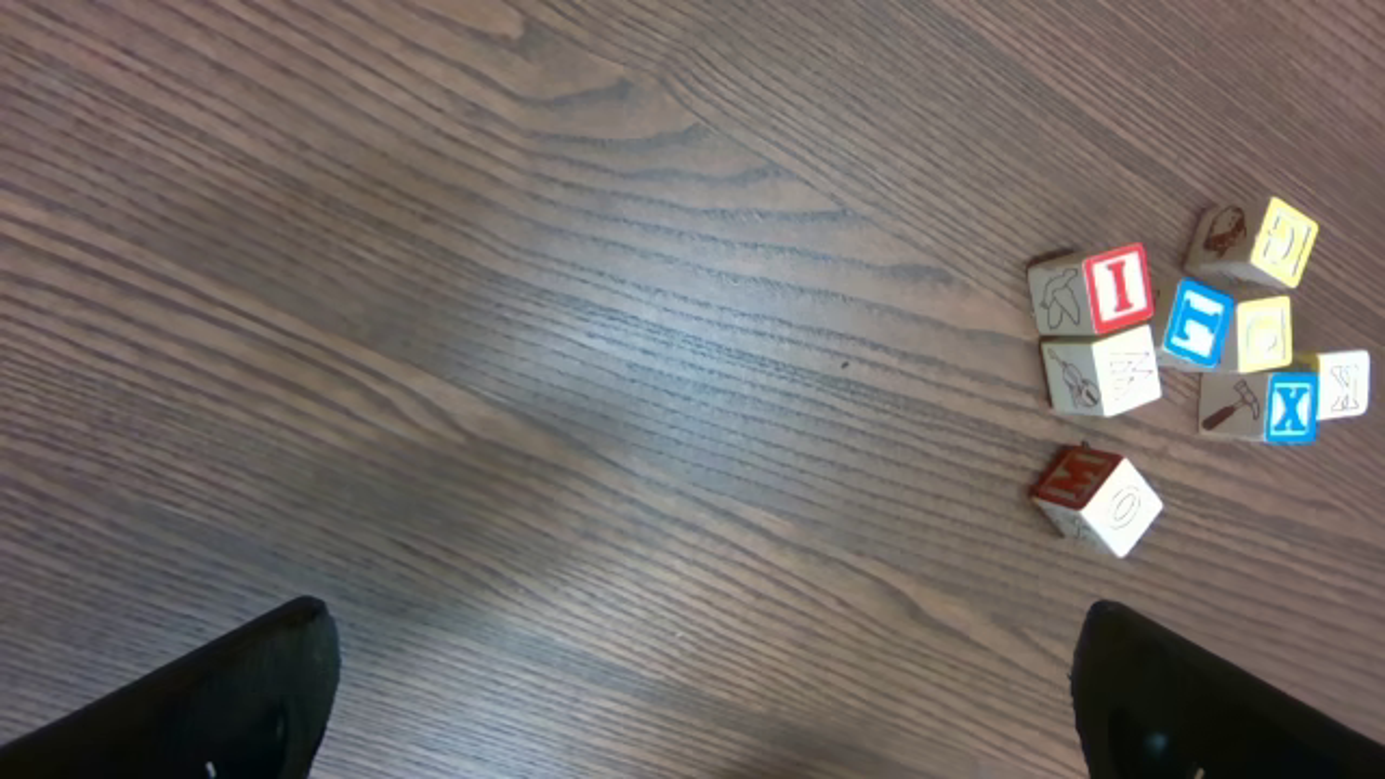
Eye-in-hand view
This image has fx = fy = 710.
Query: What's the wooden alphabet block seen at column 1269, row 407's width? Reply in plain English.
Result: The width across the wooden alphabet block seen at column 1269, row 407 works out to 0.029 meters.
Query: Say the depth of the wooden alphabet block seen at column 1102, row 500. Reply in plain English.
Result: Measured from the camera, the wooden alphabet block seen at column 1102, row 500 is 0.275 meters away.
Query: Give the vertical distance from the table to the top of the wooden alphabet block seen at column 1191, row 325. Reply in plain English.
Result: The top of the wooden alphabet block seen at column 1191, row 325 is 0.032 meters above the table.
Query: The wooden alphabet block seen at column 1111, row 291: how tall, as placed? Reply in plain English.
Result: The wooden alphabet block seen at column 1111, row 291 stands 0.031 meters high.
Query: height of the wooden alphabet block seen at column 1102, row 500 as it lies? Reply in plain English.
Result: In this pose, the height of the wooden alphabet block seen at column 1102, row 500 is 0.031 meters.
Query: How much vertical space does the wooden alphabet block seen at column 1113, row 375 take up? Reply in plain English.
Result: In this pose, the height of the wooden alphabet block seen at column 1113, row 375 is 0.031 meters.
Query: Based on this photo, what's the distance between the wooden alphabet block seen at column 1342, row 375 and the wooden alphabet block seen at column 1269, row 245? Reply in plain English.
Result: The estimated distance from the wooden alphabet block seen at column 1269, row 245 to the wooden alphabet block seen at column 1342, row 375 is 0.073 meters.
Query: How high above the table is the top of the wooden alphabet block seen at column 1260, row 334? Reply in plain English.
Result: Measured up from the table, the highest point of the wooden alphabet block seen at column 1260, row 334 is at 0.032 meters.
